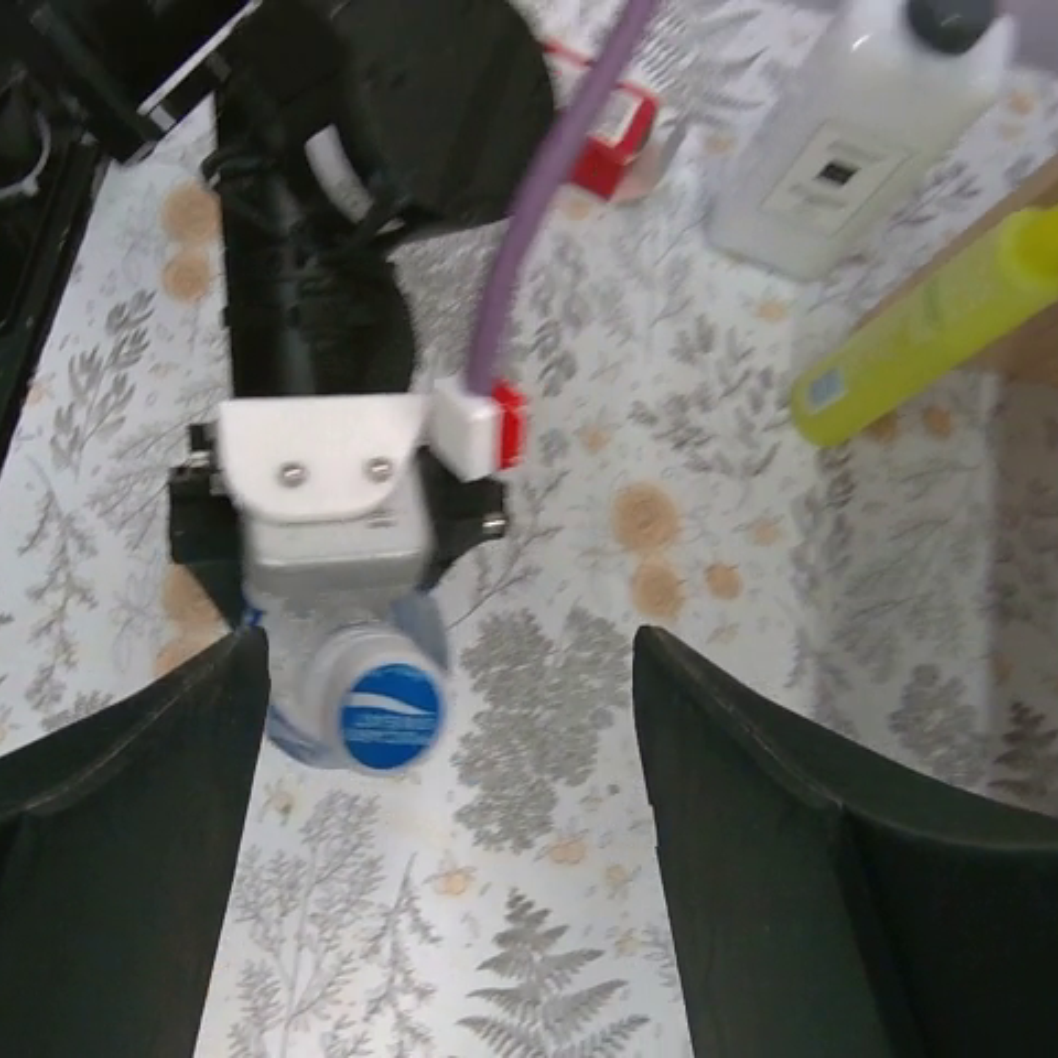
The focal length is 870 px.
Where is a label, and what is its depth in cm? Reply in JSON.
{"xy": [845, 164], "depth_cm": 42.7}
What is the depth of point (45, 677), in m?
0.420
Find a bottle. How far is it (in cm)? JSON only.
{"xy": [900, 76], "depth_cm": 37.4}
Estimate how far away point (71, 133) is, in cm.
48.9
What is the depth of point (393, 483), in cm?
19.8
